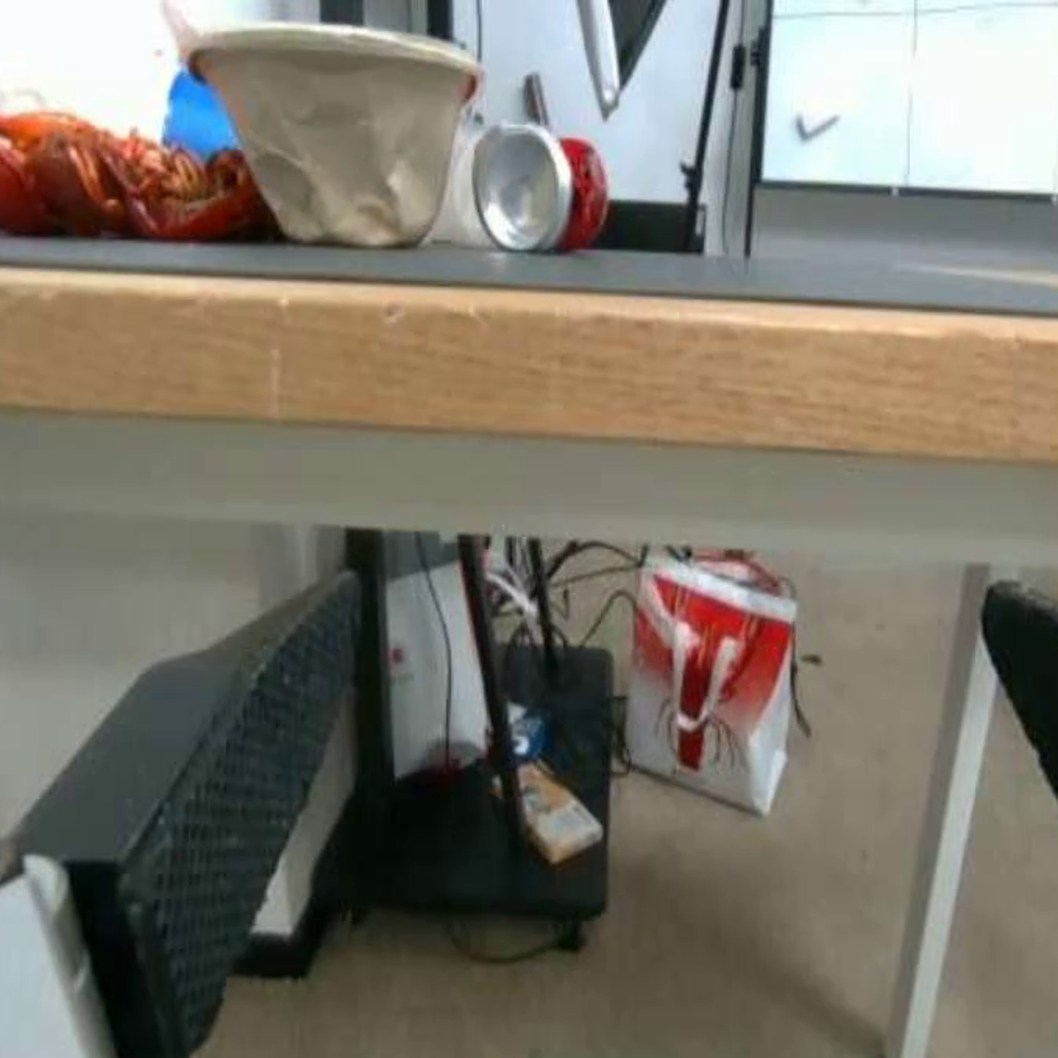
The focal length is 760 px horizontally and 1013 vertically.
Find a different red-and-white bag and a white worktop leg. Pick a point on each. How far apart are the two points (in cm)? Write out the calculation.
Different red-and-white bag: pixel (712, 634), depth ~ 136.2 cm
White worktop leg: pixel (972, 681), depth ~ 79.4 cm
Offset across the image ~ 19.3 cm
Depth offset = 136.2 - 79.4 = 56.8 cm
Straight-line distance = sqrt(offset across the image**2 + depth offset**2) = sqrt(19.3**2 + 56.8**2) = 60.0 cm
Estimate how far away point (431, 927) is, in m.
1.140
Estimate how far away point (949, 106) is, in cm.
237.3
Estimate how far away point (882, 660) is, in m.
1.967
